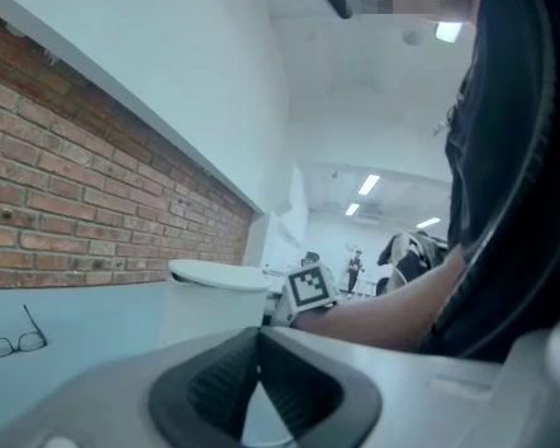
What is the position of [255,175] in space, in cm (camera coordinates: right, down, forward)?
(-19.5, -40.1, 153.3)

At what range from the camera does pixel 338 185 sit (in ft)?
14.41

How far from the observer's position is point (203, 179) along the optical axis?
1.09 metres

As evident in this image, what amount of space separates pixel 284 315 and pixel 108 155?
0.75 m

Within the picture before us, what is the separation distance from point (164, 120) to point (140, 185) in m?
0.28

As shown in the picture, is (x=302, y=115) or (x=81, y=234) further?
(x=302, y=115)

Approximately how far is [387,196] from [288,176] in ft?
11.53

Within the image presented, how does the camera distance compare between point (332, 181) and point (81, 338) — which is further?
point (332, 181)

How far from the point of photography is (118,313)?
1.271 ft

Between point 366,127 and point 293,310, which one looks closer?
point 293,310

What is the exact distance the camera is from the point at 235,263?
176.7 cm

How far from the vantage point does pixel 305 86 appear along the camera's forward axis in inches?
82.50

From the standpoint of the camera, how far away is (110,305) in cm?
41.0

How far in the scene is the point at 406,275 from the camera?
72.2 centimetres

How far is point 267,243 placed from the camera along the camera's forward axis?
6.719ft

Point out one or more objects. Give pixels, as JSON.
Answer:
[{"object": "kettle", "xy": [212, 299]}]

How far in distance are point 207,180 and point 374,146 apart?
72.19 inches

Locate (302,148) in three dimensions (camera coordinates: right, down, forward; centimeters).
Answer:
(26.3, -85.0, 211.6)
